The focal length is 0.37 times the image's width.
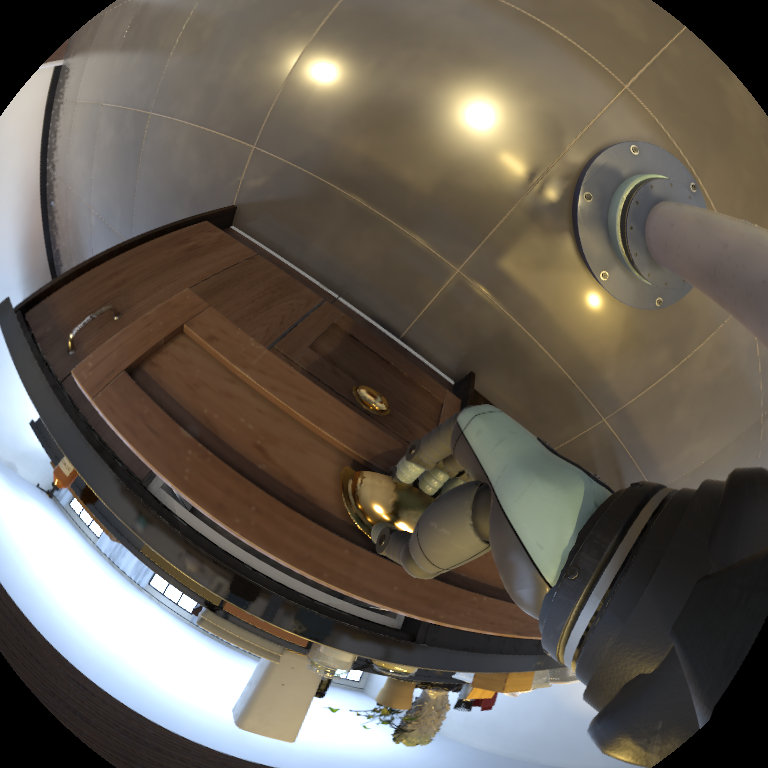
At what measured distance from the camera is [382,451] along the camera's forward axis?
0.701 ft

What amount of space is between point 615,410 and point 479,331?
640mm

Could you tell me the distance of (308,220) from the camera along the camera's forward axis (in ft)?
2.54

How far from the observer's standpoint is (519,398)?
94.2 cm

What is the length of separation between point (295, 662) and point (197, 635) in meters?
5.66

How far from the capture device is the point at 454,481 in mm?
180

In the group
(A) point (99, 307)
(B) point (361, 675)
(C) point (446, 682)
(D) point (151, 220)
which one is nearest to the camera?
(A) point (99, 307)

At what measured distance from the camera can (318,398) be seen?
0.21 meters

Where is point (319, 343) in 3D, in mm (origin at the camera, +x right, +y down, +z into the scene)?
(-157, -99, 671)

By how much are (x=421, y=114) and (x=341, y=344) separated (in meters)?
0.67

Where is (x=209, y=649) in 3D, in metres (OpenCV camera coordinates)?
(-3.194, 4.860, 2.772)

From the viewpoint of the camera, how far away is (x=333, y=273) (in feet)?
2.86

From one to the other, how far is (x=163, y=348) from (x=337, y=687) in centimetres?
809.2

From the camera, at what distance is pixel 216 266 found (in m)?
0.61

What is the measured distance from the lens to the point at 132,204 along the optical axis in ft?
2.84

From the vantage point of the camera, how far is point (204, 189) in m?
0.77

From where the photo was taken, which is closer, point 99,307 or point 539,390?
point 99,307

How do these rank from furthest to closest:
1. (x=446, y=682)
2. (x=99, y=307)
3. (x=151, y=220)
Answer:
(x=151, y=220) → (x=446, y=682) → (x=99, y=307)

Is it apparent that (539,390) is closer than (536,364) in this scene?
No

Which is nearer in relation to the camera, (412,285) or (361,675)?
(412,285)

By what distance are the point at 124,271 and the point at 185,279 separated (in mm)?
177

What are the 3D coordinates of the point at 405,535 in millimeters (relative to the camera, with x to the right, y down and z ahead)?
(11, 76, 128)

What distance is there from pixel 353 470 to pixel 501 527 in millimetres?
132
